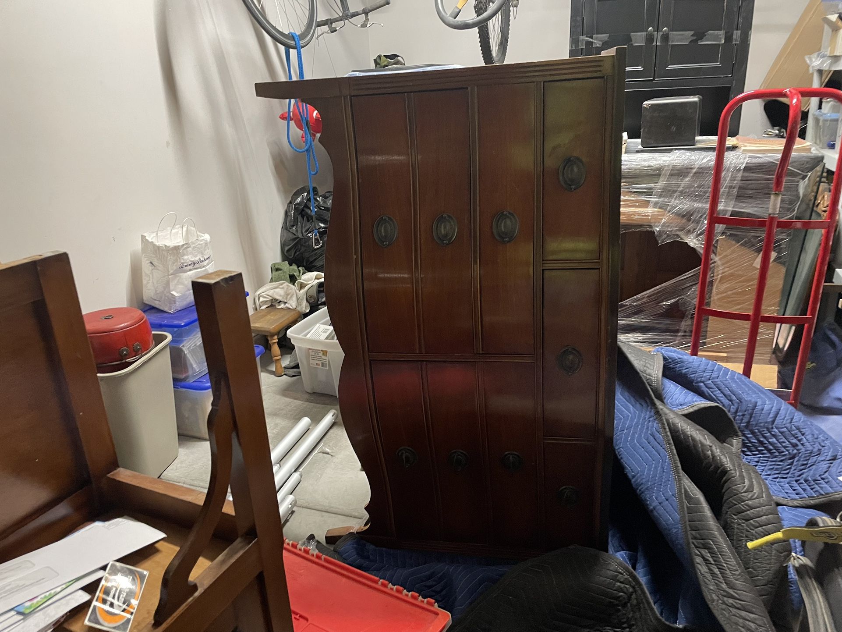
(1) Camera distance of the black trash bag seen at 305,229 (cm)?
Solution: Estimated at 291.7cm.
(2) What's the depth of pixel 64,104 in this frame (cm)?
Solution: It's 192.0cm away.
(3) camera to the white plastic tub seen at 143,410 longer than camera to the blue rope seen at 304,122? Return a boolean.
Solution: false
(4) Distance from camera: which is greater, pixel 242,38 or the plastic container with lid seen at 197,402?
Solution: The more distant is pixel 242,38.
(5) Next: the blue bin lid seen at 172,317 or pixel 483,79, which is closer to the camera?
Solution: Pixel 483,79 is closest.
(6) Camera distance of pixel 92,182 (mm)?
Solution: Estimated at 2011mm.
